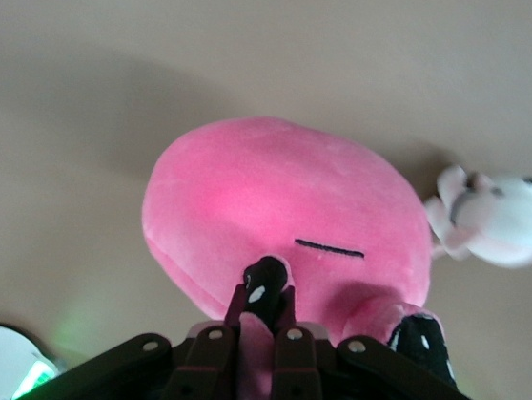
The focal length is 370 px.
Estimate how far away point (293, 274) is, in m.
0.173
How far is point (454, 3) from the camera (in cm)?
47.1
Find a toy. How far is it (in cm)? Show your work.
Position in the image: (497, 219)
Edge pixels: (495, 263), (509, 175)
Size in the image = sqrt((509 - 495)**2 + (263 - 175)**2) = 89 px
Real size ~ 10.9 cm
Distance = focal length * real size / size in the image = 370 * 10.9 / 89 = 45.3 cm
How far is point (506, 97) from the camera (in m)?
0.526
